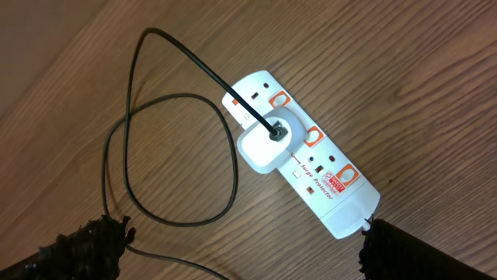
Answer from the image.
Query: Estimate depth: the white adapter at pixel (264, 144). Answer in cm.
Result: Approx. 25.1 cm
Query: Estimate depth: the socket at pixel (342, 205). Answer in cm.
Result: Approx. 26.0 cm
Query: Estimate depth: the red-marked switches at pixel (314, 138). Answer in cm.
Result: Approx. 27.3 cm
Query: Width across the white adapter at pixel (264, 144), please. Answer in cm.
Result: Approx. 4.6 cm
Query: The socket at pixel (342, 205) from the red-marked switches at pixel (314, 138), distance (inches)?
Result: Approx. 3.0 in
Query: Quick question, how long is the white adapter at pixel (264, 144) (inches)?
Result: Approx. 2.6 in
